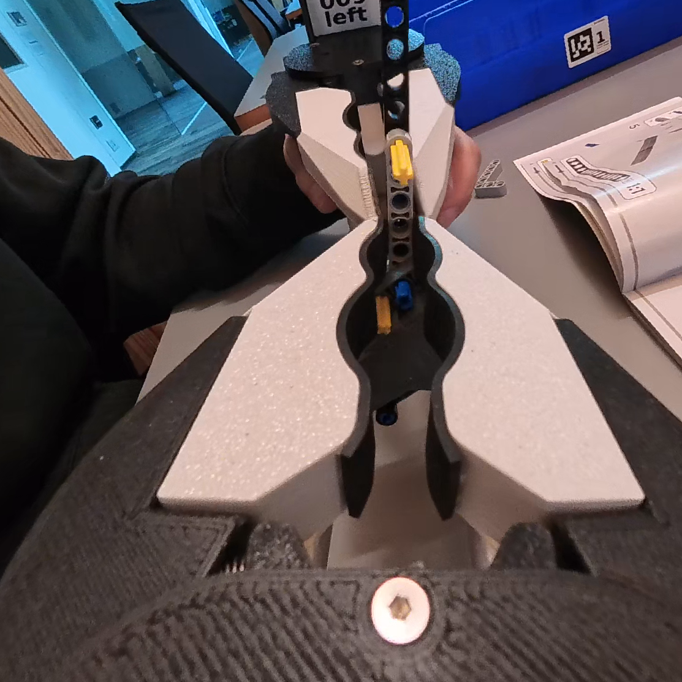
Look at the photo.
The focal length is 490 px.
Let me know the depth of point (450, 95).
a. 31.5 inches
b. 3.7 inches
c. 7.5 inches
d. 15.4 inches
Answer: c. 7.5 inches
Say which is more distant from the camera: point (415, 480) or point (359, 48).
a. point (359, 48)
b. point (415, 480)
Answer: a. point (359, 48)
How far away from the viewer does point (154, 227) sit?
a. 24.1 inches
b. 38.4 inches
c. 9.5 inches
d. 15.1 inches
Answer: d. 15.1 inches
How far does point (154, 227) sit from point (450, 95)?
a. 38.1 inches
b. 10.5 inches
c. 5.5 inches
d. 20.0 inches
Answer: b. 10.5 inches
Along the viewing direction, how far away is point (173, 356)?
a. 14.1 inches
b. 8.0 inches
c. 43.6 inches
d. 24.8 inches
Answer: a. 14.1 inches
nearer the camera? point (83, 352) or point (38, 678)
a. point (83, 352)
b. point (38, 678)
Answer: b. point (38, 678)
